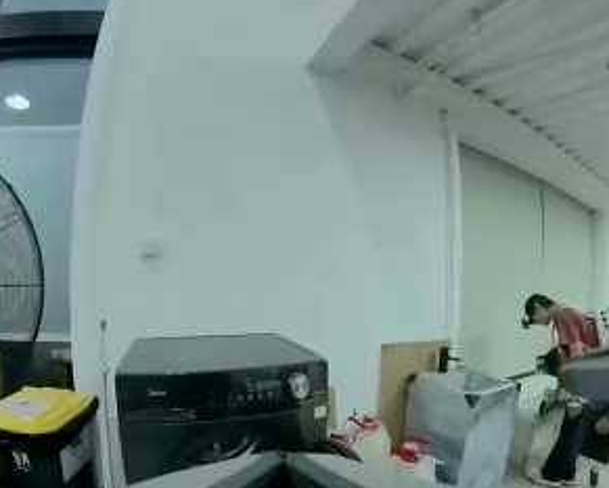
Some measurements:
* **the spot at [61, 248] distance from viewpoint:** 1.45 m
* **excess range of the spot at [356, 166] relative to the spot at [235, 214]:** 0.33 m
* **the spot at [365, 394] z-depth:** 1.75 m
